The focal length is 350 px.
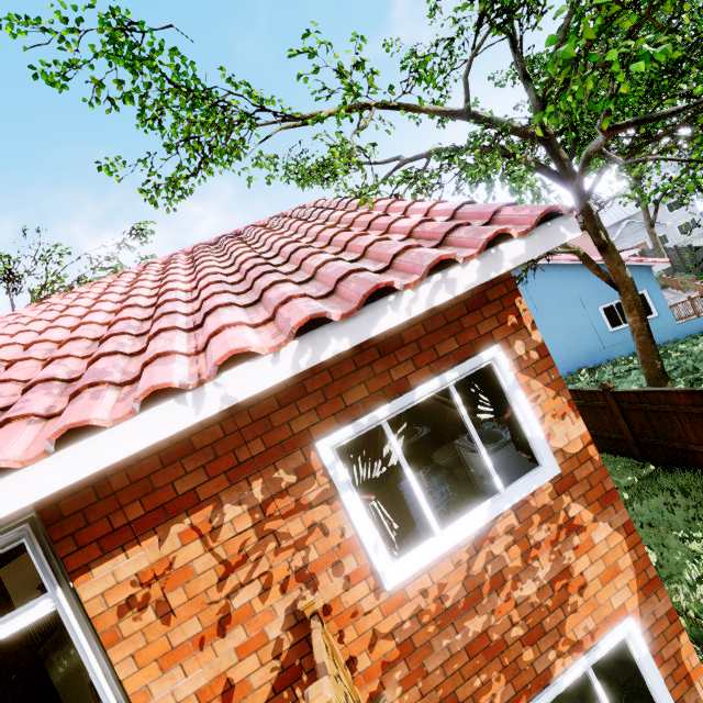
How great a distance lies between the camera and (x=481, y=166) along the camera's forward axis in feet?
21.0

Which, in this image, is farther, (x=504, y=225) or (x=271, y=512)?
(x=504, y=225)

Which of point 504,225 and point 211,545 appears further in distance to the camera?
point 504,225

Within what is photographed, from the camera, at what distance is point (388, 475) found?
10.7ft

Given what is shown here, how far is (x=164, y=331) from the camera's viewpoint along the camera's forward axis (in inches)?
120

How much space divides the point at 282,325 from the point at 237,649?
256 centimetres

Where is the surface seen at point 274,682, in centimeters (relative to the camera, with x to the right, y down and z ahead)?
(-61, 262, 278)

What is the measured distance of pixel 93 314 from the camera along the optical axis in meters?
4.34

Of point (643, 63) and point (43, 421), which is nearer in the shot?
point (43, 421)

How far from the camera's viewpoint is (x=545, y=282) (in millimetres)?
18734

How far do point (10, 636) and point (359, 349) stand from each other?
527cm

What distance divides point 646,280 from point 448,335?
19.0 meters

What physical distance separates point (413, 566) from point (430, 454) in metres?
3.95

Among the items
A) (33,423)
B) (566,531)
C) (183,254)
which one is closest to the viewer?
(33,423)

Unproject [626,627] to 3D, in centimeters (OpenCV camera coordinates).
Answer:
(269, 270, 343)

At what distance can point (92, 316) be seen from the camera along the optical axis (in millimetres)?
4230

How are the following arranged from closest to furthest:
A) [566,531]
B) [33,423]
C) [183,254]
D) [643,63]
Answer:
[33,423] < [643,63] < [566,531] < [183,254]

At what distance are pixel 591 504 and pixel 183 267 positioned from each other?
6.25 m

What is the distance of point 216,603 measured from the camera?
2.75m

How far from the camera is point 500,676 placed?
3.16 metres

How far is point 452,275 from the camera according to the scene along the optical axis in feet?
9.00

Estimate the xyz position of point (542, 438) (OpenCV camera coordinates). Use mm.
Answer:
(1868, 856, 3445)

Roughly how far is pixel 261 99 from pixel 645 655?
31.2 feet
